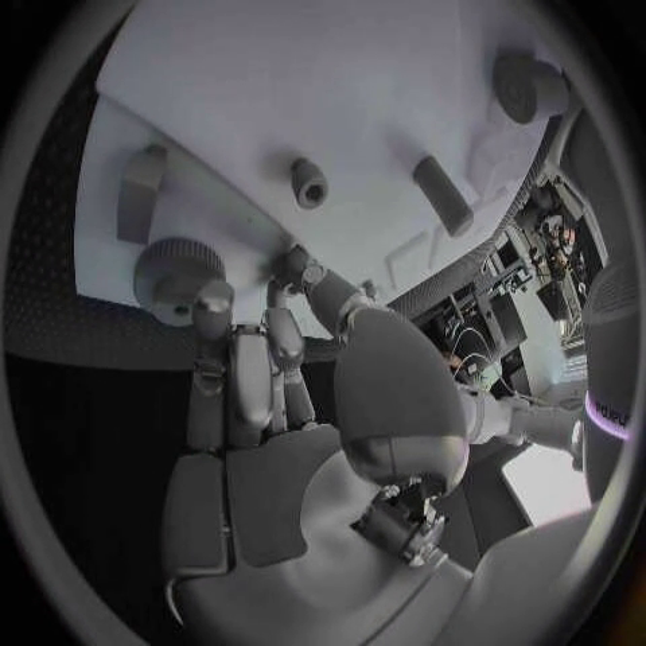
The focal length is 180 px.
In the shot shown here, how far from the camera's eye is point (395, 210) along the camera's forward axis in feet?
0.367

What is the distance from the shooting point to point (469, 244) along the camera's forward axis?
0.236 metres

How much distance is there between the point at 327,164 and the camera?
0.069 m

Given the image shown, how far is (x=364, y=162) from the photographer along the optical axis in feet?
0.239

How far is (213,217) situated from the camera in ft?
0.262

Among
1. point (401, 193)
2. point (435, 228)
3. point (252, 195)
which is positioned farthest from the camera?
point (435, 228)

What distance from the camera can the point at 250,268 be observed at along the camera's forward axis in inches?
4.96

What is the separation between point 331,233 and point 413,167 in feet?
0.198

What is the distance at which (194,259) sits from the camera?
0.275 feet

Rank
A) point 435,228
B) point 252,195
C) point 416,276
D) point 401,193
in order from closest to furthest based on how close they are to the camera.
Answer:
point 252,195 < point 401,193 < point 435,228 < point 416,276

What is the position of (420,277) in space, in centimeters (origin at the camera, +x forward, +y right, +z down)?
(28.4, 17.9, -6.1)

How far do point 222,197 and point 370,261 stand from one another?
14.3 centimetres

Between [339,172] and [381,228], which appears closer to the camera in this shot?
[339,172]

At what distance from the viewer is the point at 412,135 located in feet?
0.210

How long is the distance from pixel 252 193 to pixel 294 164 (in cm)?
2.0

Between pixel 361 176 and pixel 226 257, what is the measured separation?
9.0cm

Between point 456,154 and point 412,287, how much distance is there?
9.73 inches

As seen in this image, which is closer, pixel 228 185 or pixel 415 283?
pixel 228 185

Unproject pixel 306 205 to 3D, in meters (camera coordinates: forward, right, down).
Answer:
(0.065, -0.005, -0.036)

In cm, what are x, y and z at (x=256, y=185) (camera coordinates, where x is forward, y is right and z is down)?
(6.6, -2.6, -4.6)

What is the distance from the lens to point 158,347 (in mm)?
162

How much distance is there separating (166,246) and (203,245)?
22 mm
